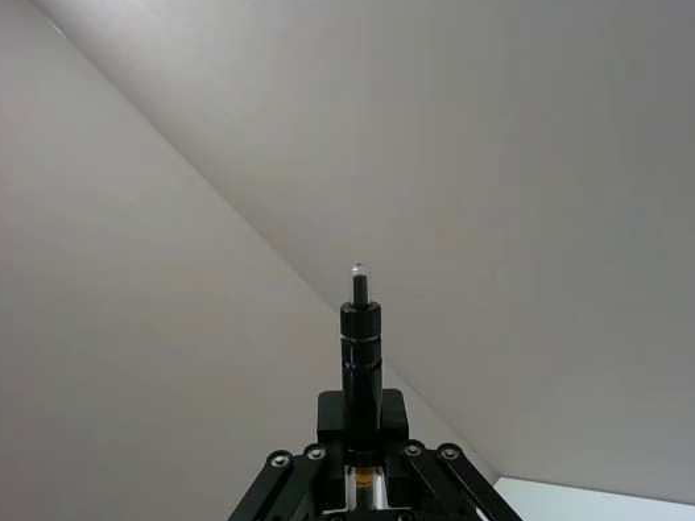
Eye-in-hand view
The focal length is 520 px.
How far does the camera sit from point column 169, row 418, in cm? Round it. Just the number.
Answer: 76
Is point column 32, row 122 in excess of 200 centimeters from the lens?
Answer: No.
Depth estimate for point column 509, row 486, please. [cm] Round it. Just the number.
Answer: 78
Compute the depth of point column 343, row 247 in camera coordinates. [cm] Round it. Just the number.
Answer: 65
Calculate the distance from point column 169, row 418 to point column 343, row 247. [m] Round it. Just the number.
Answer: 0.37
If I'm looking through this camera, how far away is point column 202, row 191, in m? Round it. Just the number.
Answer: 0.90
